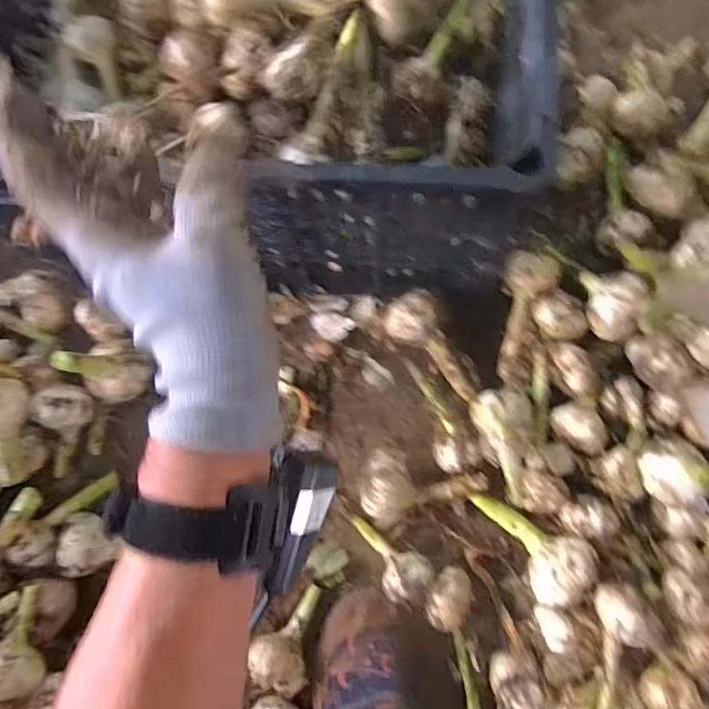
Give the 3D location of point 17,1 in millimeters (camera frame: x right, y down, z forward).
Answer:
(-289, -305, 464)

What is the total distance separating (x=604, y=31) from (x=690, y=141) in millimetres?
231

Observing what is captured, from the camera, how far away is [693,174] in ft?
1.51

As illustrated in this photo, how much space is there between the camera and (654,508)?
1.509ft

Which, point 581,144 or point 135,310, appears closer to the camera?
point 135,310

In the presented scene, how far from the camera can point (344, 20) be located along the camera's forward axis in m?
0.40

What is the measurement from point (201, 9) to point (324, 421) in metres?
0.38

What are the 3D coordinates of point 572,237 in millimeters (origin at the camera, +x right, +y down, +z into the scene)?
(242, -129, 553)

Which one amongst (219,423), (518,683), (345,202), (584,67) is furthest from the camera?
(584,67)

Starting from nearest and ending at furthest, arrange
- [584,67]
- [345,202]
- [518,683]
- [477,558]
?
[345,202] → [518,683] → [477,558] → [584,67]

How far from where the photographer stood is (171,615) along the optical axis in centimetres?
20.7

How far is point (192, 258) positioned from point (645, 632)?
41.3cm

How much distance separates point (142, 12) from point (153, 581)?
1.481 feet

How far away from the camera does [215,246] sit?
0.21 metres

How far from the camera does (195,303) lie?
207 millimetres

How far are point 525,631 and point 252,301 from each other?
400 mm

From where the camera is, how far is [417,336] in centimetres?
48.9

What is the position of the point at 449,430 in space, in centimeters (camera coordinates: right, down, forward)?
(9.1, 7.1, 47.9)

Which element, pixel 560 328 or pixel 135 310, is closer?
pixel 135 310

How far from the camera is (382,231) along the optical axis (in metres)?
0.42

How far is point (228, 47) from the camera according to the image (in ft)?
1.39

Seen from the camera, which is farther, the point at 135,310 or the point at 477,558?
the point at 477,558

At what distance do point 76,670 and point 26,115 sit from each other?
0.736ft
